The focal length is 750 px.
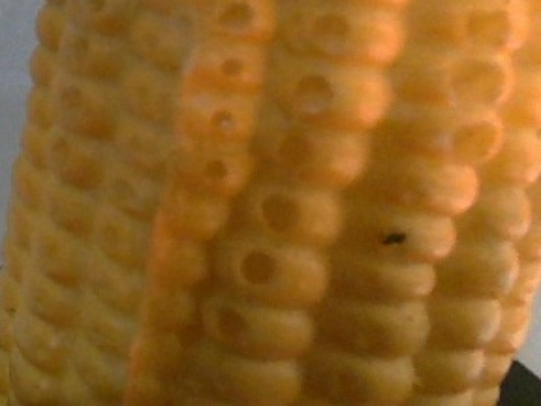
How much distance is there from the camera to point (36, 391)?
0.206 ft

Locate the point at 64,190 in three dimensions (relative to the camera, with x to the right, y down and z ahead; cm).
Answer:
(-1.7, -0.1, 5.9)

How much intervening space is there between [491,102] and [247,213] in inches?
0.72

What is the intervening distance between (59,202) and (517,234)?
0.116 ft

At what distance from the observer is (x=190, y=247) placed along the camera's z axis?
0.06 m

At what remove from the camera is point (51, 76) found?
61 millimetres

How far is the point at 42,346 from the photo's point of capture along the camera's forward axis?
2.44 inches

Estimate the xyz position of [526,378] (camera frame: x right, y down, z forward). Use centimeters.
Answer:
(2.6, 1.8, 8.4)

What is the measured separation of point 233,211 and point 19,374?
0.03 meters

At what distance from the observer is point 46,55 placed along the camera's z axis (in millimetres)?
62

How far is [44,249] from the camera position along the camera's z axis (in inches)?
2.42

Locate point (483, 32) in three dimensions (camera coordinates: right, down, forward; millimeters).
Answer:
(14, -11, 52)

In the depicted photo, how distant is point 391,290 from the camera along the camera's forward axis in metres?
0.06

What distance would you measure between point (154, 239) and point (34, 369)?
0.059 ft

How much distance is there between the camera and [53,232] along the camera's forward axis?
6.1cm

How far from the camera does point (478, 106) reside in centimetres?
5.3

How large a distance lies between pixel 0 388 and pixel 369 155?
4.0cm
